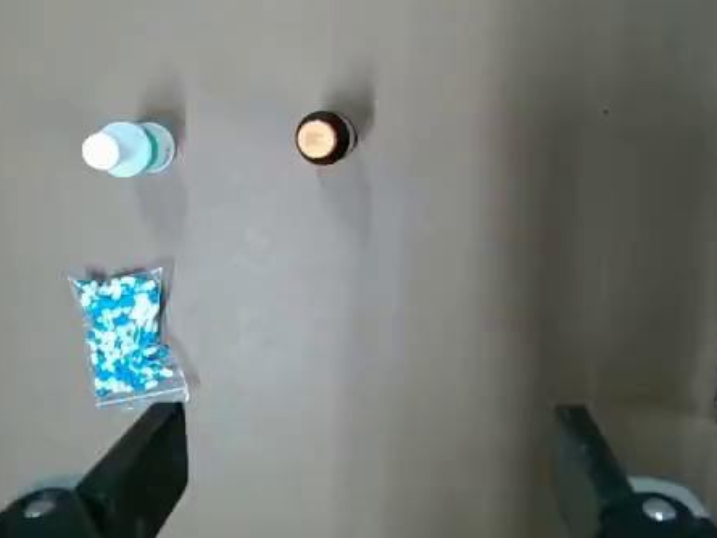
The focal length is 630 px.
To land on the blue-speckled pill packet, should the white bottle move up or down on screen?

down

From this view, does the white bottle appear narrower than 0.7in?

no

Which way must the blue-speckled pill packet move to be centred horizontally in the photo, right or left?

right

